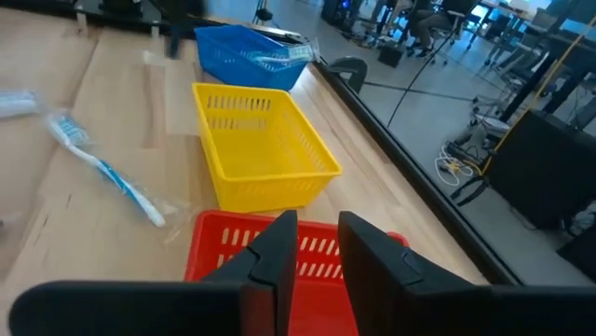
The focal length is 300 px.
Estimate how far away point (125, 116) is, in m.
0.34
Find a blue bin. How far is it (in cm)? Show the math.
Location: (224, 56)
Opposite edges: (196, 36), (294, 83)
Apparent span = √((294 − 196)² + (83 − 36)²) = 109 px
Real span ≈ 16.1 cm
Distance = focal length × real span ÷ apparent span = 300 × 16.1 ÷ 109 = 44.3 cm
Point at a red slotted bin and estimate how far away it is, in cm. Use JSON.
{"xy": [321, 316], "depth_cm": 21.7}
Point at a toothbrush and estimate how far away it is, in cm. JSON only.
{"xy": [67, 131], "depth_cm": 27.7}
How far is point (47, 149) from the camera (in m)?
0.27
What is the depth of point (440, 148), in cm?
242.7
